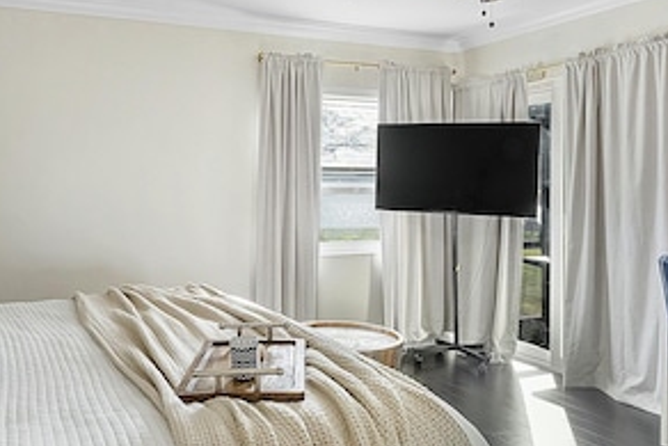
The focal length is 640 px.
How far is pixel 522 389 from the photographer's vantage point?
171 inches

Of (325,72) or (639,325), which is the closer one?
(639,325)

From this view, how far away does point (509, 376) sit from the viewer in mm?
4645

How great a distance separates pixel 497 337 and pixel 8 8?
4.13 meters

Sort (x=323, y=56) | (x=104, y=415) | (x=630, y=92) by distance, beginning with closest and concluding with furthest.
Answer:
1. (x=104, y=415)
2. (x=630, y=92)
3. (x=323, y=56)

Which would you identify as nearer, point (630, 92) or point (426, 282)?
point (630, 92)

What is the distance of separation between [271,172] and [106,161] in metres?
1.16

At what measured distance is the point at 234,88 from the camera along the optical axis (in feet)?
14.8

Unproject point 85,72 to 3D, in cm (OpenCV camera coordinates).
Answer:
(-162, -98, 396)

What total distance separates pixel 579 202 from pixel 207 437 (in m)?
3.60

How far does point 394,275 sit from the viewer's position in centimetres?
506

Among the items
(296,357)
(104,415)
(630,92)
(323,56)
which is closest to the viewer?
(104,415)

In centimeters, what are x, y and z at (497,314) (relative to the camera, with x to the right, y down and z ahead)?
(120, 69, 511)

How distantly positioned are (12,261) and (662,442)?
3.70m

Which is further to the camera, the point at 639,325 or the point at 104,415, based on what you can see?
the point at 639,325

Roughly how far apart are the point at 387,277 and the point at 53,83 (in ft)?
9.15

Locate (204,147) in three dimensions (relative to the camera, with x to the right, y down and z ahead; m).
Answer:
(-0.92, -0.53, 4.40)

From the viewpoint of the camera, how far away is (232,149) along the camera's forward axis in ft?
14.8

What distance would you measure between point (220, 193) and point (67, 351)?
241 cm

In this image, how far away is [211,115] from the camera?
442 centimetres

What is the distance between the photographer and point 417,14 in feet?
15.0

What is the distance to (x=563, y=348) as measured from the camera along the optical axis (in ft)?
15.0

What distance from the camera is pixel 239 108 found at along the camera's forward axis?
14.8ft
